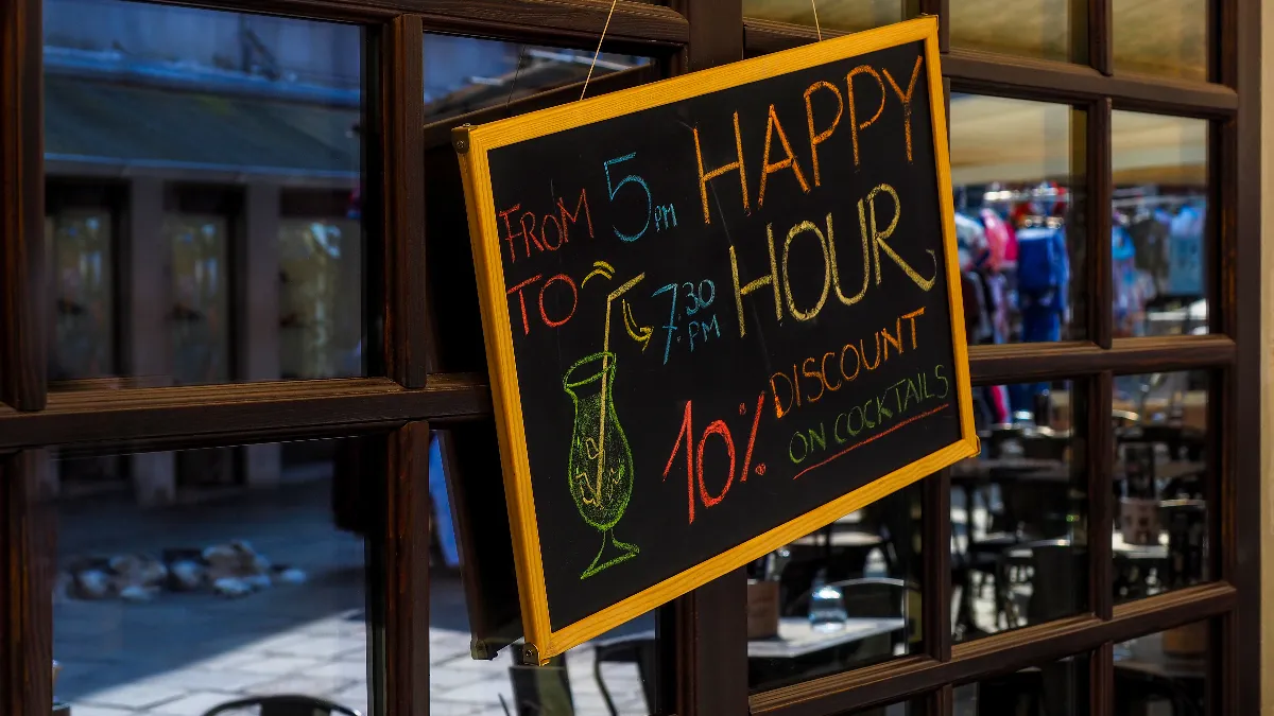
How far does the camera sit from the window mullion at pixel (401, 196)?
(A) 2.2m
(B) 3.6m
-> (A) 2.2m
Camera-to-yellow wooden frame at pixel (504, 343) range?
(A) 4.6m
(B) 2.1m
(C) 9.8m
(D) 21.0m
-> (B) 2.1m
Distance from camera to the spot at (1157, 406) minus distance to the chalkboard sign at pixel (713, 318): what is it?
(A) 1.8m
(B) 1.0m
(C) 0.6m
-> (B) 1.0m
